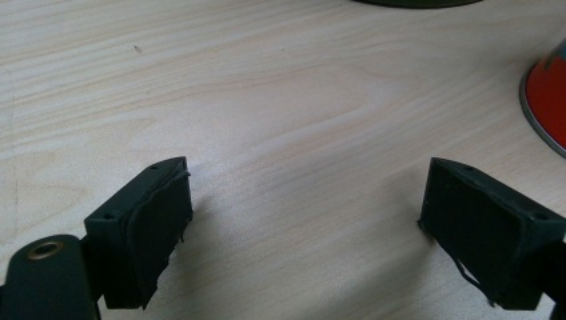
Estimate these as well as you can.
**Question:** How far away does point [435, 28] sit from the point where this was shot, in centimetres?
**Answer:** 15.0 cm

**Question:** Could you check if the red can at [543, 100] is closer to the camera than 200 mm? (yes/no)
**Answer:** Yes

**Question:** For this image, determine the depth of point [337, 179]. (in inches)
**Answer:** 4.3 in

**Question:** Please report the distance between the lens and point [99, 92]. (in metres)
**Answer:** 0.127 m

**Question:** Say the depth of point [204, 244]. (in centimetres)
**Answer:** 9.6 cm

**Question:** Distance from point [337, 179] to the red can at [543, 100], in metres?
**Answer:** 0.092 m

